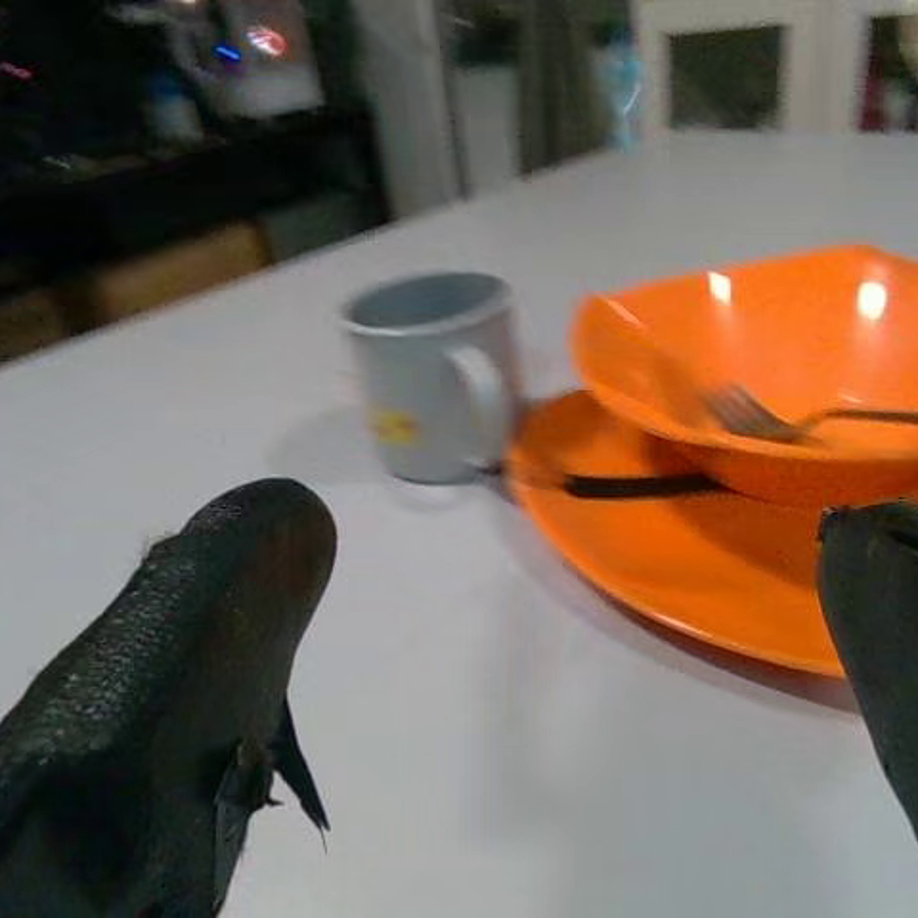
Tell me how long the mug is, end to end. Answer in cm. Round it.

10

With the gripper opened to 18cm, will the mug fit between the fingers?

Yes.

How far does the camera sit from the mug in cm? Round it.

33

